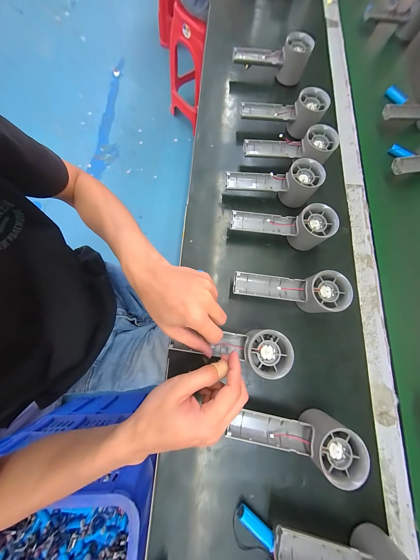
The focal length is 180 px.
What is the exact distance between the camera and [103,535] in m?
0.424

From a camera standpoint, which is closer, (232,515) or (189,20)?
(232,515)

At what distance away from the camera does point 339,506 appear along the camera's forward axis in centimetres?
24.1

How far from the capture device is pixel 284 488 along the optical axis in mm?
243

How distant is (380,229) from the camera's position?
1.664ft

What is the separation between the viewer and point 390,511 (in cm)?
23.9

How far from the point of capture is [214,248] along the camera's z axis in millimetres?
311

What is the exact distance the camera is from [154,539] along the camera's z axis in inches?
8.74

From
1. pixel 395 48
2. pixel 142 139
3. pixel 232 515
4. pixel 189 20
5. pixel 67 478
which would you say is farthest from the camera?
pixel 142 139

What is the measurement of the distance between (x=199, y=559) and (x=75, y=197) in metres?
0.505

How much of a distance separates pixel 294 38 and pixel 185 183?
2.616 feet

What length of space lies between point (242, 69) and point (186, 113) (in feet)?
3.104

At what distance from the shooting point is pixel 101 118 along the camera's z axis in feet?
3.725

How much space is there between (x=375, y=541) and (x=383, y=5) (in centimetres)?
104.1

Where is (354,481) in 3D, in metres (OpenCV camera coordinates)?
(0.157, 0.219, 0.198)

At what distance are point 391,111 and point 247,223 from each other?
0.415m

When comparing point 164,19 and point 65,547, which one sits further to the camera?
point 164,19

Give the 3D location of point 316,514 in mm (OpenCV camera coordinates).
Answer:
(137, 302, 234)

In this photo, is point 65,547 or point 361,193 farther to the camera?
point 65,547

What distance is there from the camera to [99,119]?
3.739 ft

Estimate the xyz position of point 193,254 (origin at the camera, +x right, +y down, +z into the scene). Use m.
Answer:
(-0.028, -0.043, 0.311)

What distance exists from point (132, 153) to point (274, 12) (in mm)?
948

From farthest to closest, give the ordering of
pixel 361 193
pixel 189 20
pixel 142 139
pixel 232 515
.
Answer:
pixel 142 139 > pixel 189 20 > pixel 361 193 > pixel 232 515
